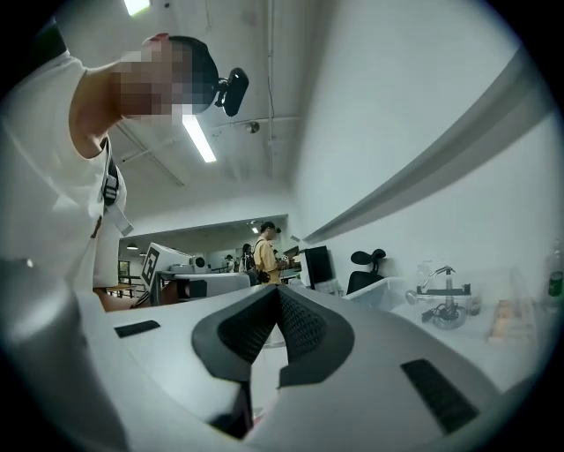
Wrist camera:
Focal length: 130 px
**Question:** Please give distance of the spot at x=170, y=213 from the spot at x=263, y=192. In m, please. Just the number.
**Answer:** 2.42

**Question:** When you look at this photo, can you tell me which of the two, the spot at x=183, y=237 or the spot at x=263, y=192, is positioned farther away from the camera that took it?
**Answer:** spot at x=183, y=237

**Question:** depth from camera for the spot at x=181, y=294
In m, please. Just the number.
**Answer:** 0.14

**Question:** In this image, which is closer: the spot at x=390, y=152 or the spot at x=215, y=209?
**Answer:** spot at x=390, y=152

